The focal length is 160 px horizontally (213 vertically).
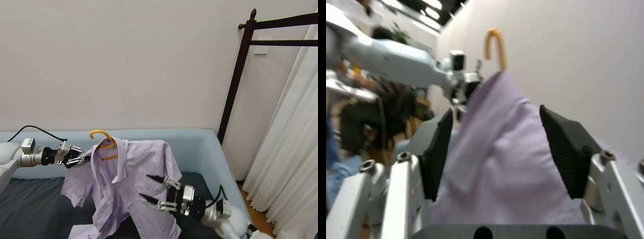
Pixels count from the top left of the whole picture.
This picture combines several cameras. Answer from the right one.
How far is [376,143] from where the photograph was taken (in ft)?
5.993

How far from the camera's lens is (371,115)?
1600mm

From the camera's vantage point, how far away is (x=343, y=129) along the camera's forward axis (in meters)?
1.462

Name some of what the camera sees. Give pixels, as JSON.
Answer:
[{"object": "shirt", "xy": [499, 165]}, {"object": "hanger hook", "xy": [501, 51]}]

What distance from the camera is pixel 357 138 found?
150.8cm

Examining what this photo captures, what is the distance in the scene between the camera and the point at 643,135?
0.534m
